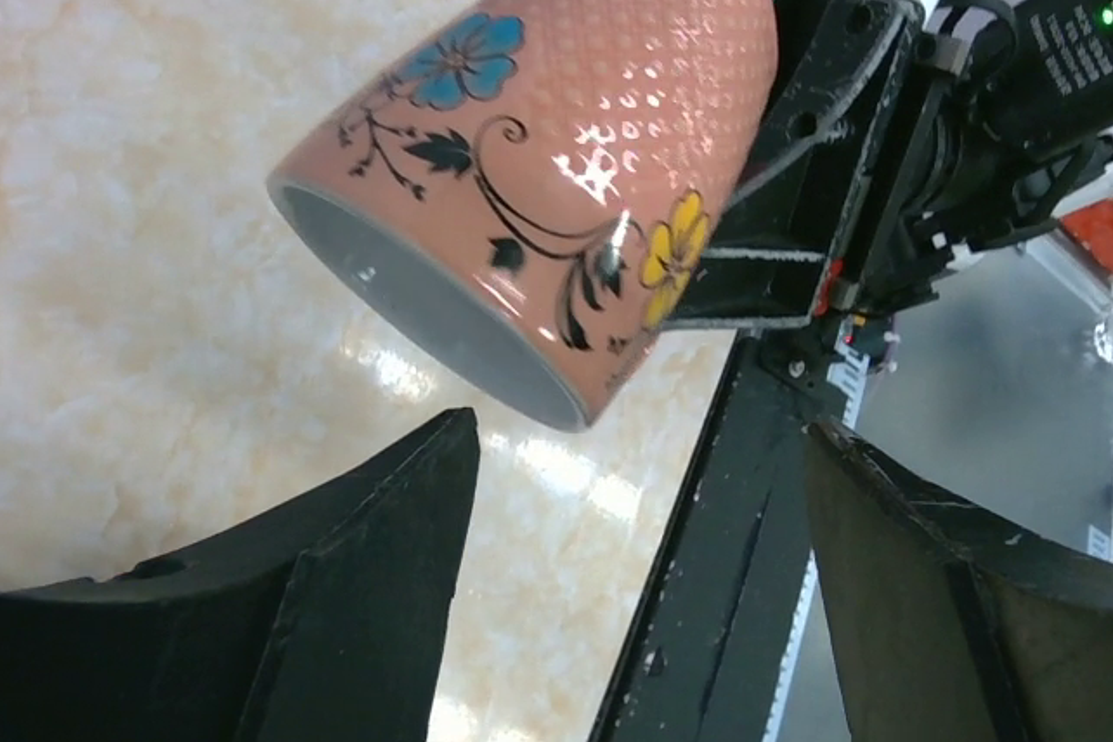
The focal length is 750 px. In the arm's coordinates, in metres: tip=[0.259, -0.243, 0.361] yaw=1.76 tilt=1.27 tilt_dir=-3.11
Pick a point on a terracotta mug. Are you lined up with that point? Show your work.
Terracotta mug: at (500, 193)
Going straight down, the gripper lands at: (358, 555)
Offset right in the picture ≈ -0.036 m, after correcting for the viewing angle (in raw pixels, the point is right of the landing spot)
Offset up in the picture ≈ 0.037 m
Picture right, in the arm's axes = (cos(yaw), sin(yaw)) = (cos(1.76), sin(1.76)) = (-0.188, 0.982)
Picture up, in the arm's axes = (-sin(yaw), cos(yaw)) = (-0.982, -0.188)
Move = offset right * picture right + offset up * picture up = -0.036 * (-0.188, 0.982) + 0.037 * (-0.982, -0.188) = (-0.030, -0.042) m
Target = tip + move = (0.259, -0.243) + (-0.030, -0.042) = (0.229, -0.285) m
Length of the move = sqrt((-0.030)^2 + (-0.042)^2) = 0.052 m
Lined up (within 0.02 m)? 0.052 >= 0.02, so no
